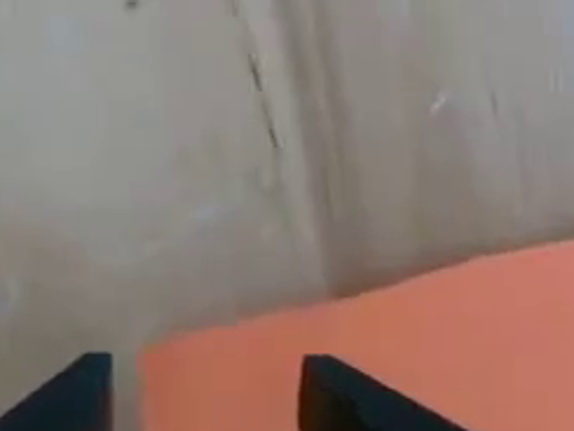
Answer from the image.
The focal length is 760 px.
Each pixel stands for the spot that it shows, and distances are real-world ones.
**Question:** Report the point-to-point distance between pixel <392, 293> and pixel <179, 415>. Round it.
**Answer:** 5 cm

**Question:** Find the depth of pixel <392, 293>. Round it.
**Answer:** 17 cm

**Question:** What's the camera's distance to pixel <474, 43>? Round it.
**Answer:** 19 cm

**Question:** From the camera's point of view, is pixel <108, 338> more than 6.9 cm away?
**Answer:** yes

